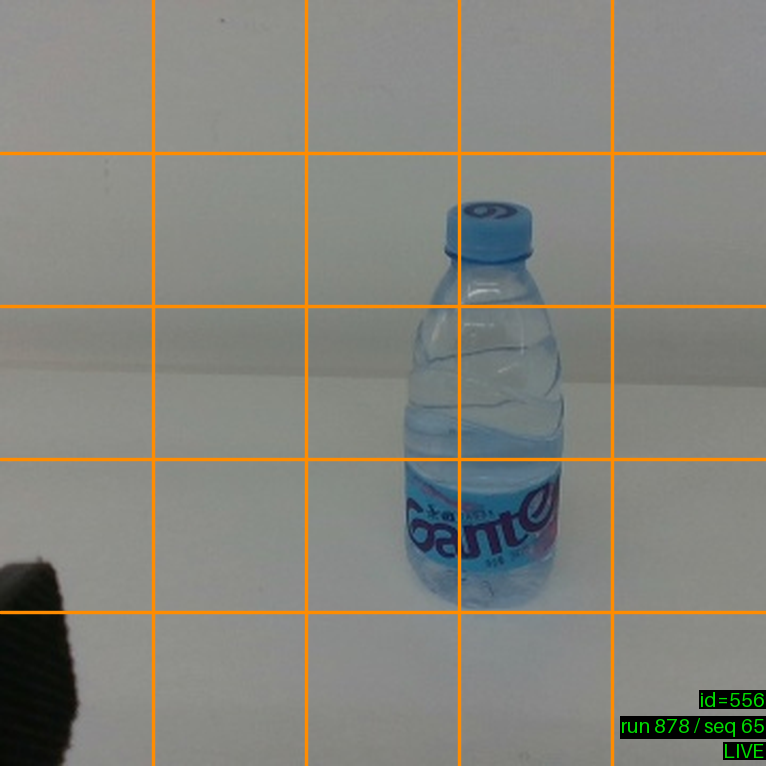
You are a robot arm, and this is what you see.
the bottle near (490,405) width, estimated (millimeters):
59
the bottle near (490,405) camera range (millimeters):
348
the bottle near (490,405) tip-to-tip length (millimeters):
161
